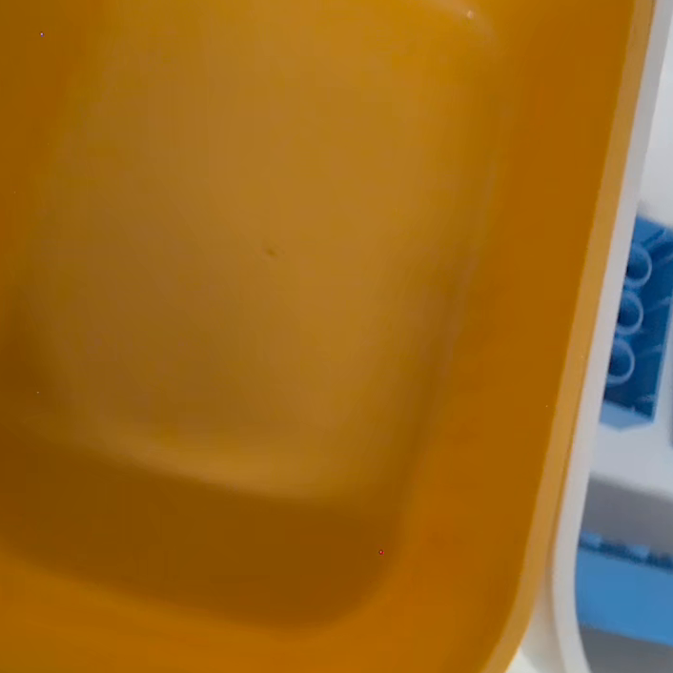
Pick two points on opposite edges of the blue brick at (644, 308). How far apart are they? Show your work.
Physical size ~ 6.6 cm
Edge pixels: (625, 426), (659, 226)
Apparent size = sqrt((659 - 625)**2 + (426 - 226)**2) = 203 px
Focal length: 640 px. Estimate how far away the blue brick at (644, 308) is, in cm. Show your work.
Distance from the camera = focal length * physical size / apparent size = 640 * 6.6 / 203 = 20.8 cm
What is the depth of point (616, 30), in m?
0.18
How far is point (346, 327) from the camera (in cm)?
20.9
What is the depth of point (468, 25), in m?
0.23
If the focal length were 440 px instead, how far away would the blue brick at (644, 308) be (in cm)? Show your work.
Distance from the camera = focal length * physical size / apparent size = 440 * 6.6 / 203 = 14.3 cm
